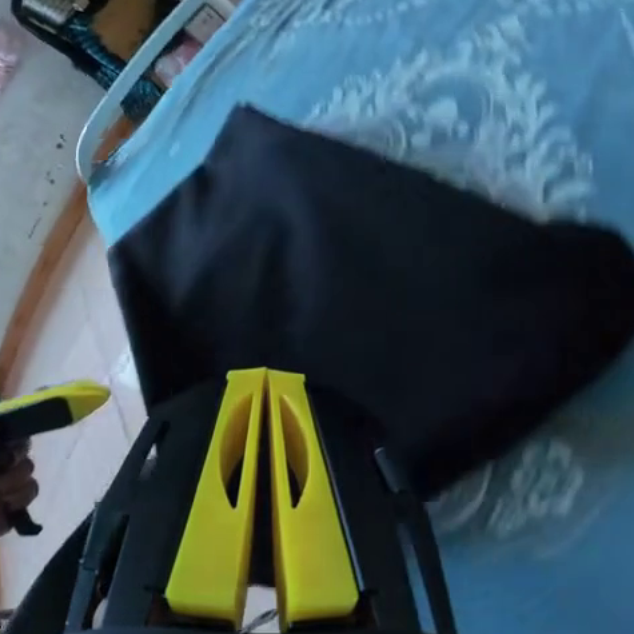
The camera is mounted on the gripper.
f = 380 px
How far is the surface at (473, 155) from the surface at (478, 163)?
12 mm
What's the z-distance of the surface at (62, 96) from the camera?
2263 mm
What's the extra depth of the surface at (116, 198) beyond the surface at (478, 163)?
411 mm
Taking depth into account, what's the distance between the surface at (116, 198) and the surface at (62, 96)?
2617 mm
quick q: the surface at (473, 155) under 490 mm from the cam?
Yes
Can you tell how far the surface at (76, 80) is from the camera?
2268 mm
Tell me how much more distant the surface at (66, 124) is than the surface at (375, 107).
1998 mm
